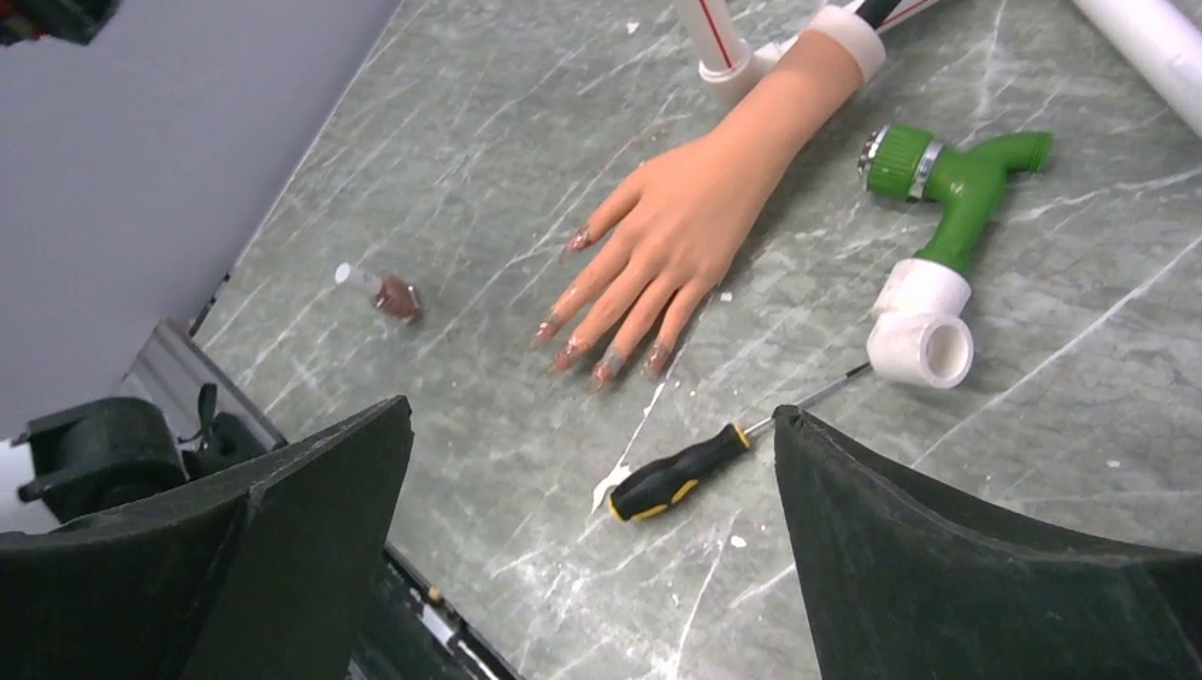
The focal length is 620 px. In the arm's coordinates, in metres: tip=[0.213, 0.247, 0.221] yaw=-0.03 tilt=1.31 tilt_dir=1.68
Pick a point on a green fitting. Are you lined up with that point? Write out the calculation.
Green fitting: pixel (916, 169)
Where the gripper would land if lowered vertically: (790, 515)
Gap right in the picture ≈ 0.092 m
Gap up in the picture ≈ 0.165 m
Picture right, in the arm's axes = (cos(yaw), sin(yaw)) = (cos(-0.03), sin(-0.03)) = (1.000, -0.030)
Picture up, in the arm's axes = (-sin(yaw), cos(yaw)) = (0.030, 1.000)
Move = gap right × picture right + gap up × picture up = 0.092 × (1.000, -0.030) + 0.165 × (0.030, 1.000) = (0.097, 0.162) m
Goal = tip + move = (0.213, 0.247) + (0.097, 0.162) = (0.310, 0.409) m
Length of the move = √(0.097² + 0.162²) = 0.189 m
Lined up (within 0.02 m)? 0.189 ≥ 0.02, so no
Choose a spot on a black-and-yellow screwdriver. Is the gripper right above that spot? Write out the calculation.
Black-and-yellow screwdriver: pixel (661, 482)
Where the gripper would land if lowered vertically: (790, 515)
Gap right in the picture ≈ -0.062 m
Gap up in the picture ≈ 0.018 m
Picture right, in the arm's axes = (cos(yaw), sin(yaw)) = (cos(-0.03), sin(-0.03)) = (1.000, -0.030)
Picture up, in the arm's axes = (-sin(yaw), cos(yaw)) = (0.030, 1.000)
Move = gap right × picture right + gap up × picture up = -0.062 × (1.000, -0.030) + 0.018 × (0.030, 1.000) = (-0.061, 0.020) m
Goal = tip + move = (0.213, 0.247) + (-0.061, 0.020) = (0.152, 0.267) m
Length of the move = √((-0.061)² + 0.020²) = 0.064 m
Lined up (within 0.02 m)? 0.064 ≥ 0.02, so no
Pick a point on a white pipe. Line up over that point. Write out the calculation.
White pipe: pixel (1154, 36)
Where the gripper would land if lowered vertically: (790, 515)
Gap right in the picture ≈ 0.206 m
Gap up in the picture ≈ 0.211 m
Picture right, in the arm's axes = (cos(yaw), sin(yaw)) = (cos(-0.03), sin(-0.03)) = (1.000, -0.030)
Picture up, in the arm's axes = (-sin(yaw), cos(yaw)) = (0.030, 1.000)
Move = gap right × picture right + gap up × picture up = 0.206 × (1.000, -0.030) + 0.211 × (0.030, 1.000) = (0.212, 0.205) m
Goal = tip + move = (0.213, 0.247) + (0.212, 0.205) = (0.425, 0.452) m
Length of the move = √(0.212² + 0.205²) = 0.295 m
Already lined up (within 0.02 m)? 0.295 ≥ 0.02, so no
